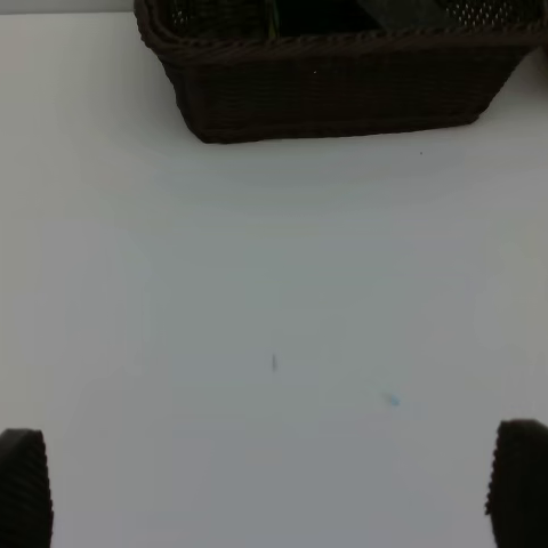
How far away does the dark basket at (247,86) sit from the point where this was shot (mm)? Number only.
478
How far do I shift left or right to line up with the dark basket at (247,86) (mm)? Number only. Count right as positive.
-4
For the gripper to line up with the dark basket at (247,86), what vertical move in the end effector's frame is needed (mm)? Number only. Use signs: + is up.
+10
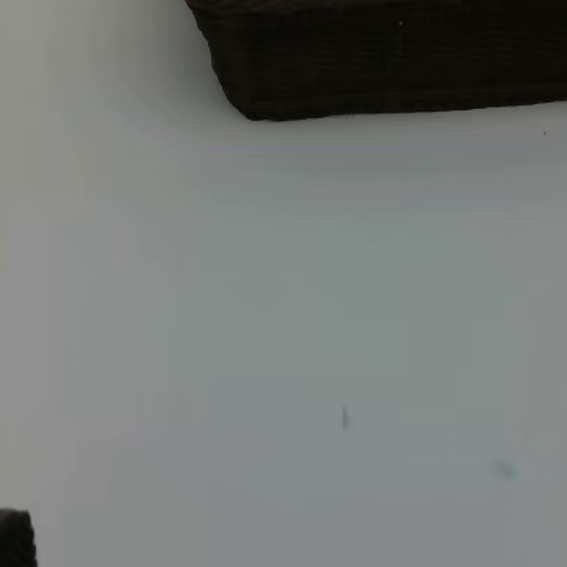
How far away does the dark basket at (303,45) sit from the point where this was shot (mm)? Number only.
480
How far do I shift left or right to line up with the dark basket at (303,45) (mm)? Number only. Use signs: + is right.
-7
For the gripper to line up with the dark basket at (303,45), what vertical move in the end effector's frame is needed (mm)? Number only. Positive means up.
+8
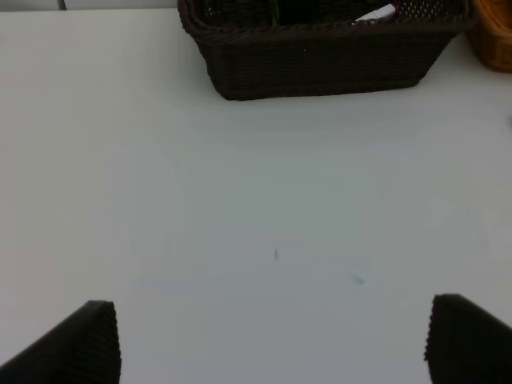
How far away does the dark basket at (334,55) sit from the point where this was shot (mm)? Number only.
487
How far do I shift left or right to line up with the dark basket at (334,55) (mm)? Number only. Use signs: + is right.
+73
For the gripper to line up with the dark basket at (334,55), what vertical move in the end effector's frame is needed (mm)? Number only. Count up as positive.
+13
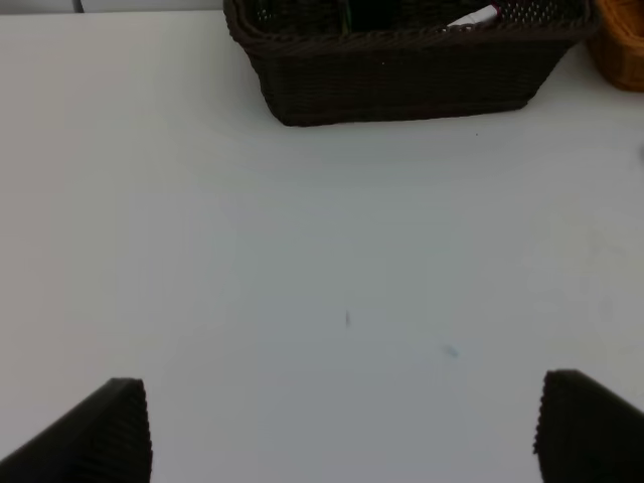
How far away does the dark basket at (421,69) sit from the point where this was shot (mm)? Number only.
487
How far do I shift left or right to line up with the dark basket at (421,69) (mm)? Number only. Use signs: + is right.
+73
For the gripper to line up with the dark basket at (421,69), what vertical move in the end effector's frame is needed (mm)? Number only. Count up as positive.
+13
